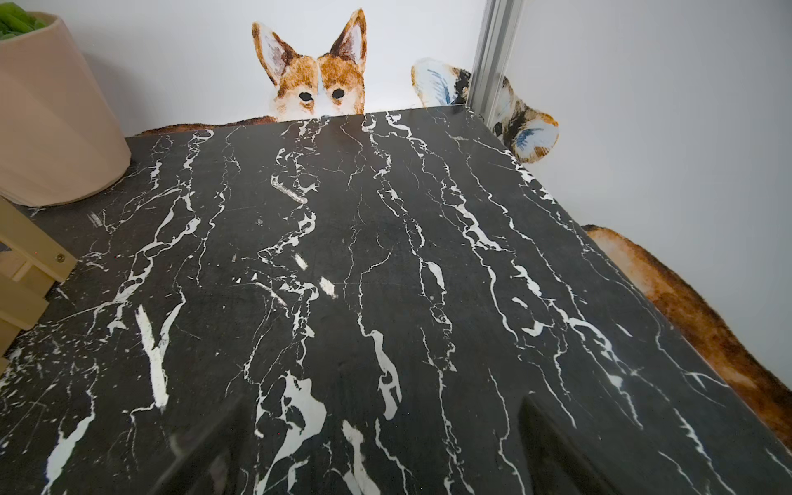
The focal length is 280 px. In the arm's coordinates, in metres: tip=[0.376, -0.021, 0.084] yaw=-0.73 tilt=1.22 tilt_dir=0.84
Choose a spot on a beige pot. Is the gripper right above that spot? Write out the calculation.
Beige pot: at (64, 150)
Spot straight below the gripper: (385, 452)
Error right in the picture ≈ -0.287 m
Error up in the picture ≈ 0.197 m
Picture right, in the arm's axes = (cos(yaw), sin(yaw)) = (cos(-0.73), sin(-0.73)) = (0.745, -0.667)
Picture up, in the arm's axes = (-sin(yaw), cos(yaw)) = (0.667, 0.745)
Move = error right · picture right + error up · picture up = -0.287 · (0.745, -0.667) + 0.197 · (0.667, 0.745) = (-0.082, 0.338) m
Goal = tip + move = (0.376, -0.021) + (-0.082, 0.338) = (0.294, 0.317) m
Distance to move = √((-0.082)² + 0.338²) = 0.348 m
Lined up (within 0.02 m)? 0.348 ≥ 0.02, so no
